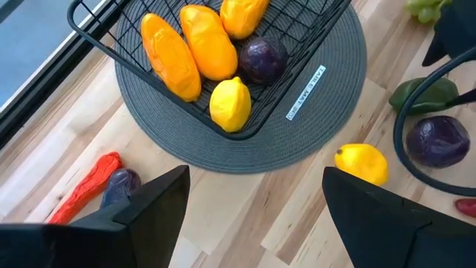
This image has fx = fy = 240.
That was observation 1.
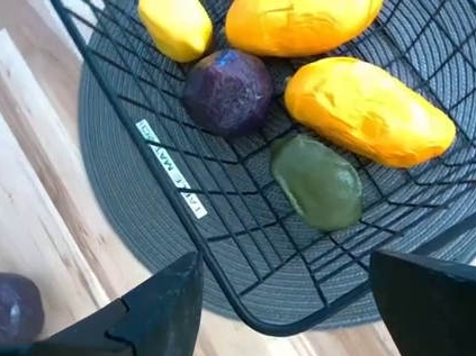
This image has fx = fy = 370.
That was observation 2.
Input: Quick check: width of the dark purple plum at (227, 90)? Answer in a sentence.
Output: The real width of the dark purple plum at (227, 90) is roughly 6.2cm.
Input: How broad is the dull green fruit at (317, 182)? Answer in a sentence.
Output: The real-world width of the dull green fruit at (317, 182) is close to 4.7cm.
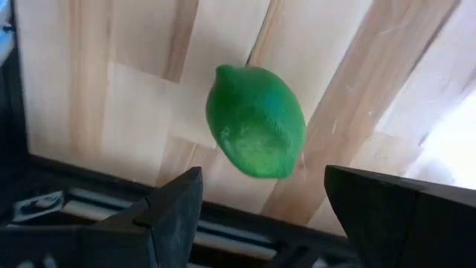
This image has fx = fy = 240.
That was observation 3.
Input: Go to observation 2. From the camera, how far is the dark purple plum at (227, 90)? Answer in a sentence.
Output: The dark purple plum at (227, 90) appears at a camera distance of 24.8cm.
